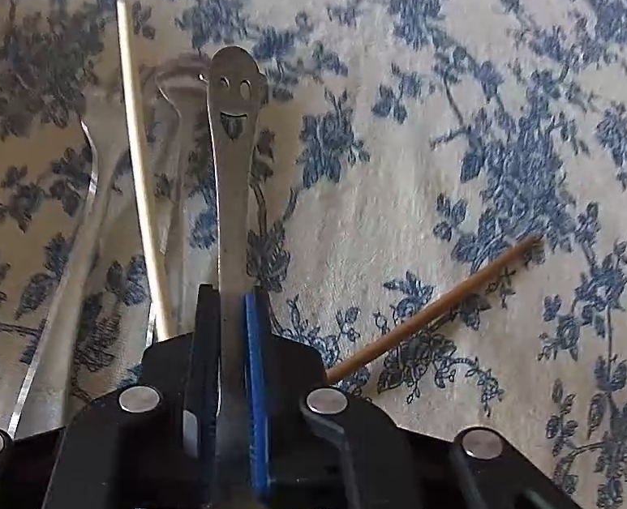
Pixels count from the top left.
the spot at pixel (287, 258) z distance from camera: 0.184 metres.
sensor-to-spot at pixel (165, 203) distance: 0.182 metres.
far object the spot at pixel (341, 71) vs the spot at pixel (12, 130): The spot at pixel (341, 71).
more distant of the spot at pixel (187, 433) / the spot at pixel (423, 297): The spot at pixel (423, 297).
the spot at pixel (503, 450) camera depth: 0.075 metres.
